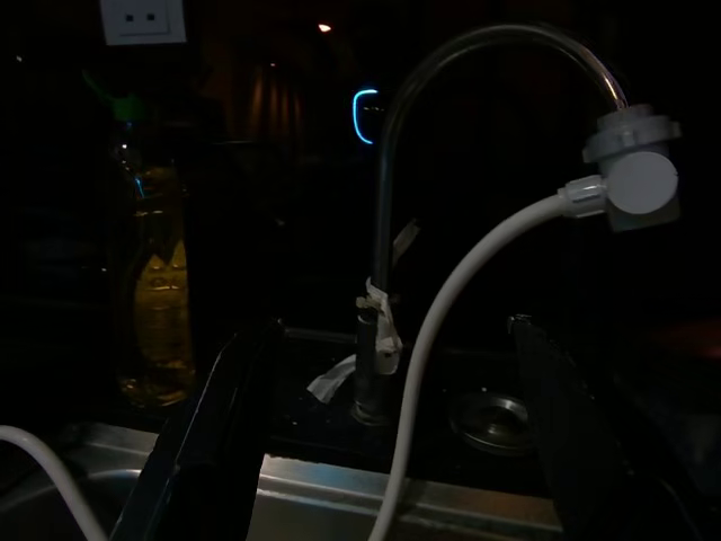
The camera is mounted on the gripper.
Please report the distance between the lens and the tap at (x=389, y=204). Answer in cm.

32.6 cm

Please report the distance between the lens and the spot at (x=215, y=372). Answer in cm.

7.9 cm

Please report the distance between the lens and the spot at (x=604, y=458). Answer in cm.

6.9 cm

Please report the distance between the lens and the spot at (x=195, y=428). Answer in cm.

6.8 cm

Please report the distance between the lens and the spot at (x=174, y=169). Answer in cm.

37.3 cm

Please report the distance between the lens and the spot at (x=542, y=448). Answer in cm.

8.6 cm

